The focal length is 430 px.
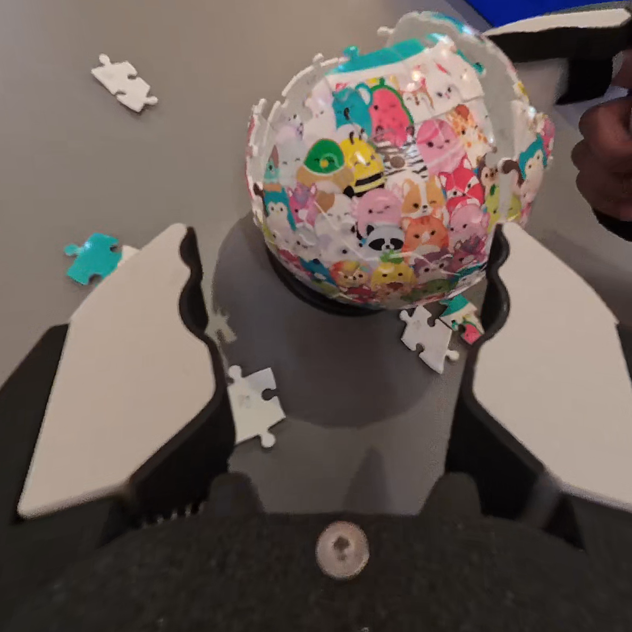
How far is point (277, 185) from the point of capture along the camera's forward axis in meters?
0.149

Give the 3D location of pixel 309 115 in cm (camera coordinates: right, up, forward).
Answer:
(-0.1, 6.8, 13.5)

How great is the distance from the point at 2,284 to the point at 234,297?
0.318ft

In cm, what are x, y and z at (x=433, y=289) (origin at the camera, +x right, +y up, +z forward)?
(4.7, 1.2, 16.4)

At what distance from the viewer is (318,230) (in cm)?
14.8

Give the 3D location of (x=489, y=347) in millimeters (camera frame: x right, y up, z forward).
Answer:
(33, -5, 80)

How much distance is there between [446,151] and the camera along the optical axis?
129mm

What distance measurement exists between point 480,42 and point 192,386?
14.9 cm

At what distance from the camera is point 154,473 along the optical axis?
0.222ft

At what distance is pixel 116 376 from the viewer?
0.263 ft

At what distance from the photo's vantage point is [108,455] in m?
0.069

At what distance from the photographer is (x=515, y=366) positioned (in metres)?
0.076

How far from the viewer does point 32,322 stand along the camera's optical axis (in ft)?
0.634

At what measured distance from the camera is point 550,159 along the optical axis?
33.4cm
